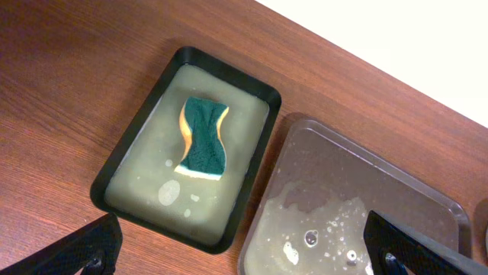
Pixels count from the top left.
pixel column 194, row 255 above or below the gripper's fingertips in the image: Below.
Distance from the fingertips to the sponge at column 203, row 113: 11.4 inches.
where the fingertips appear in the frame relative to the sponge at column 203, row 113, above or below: Below.
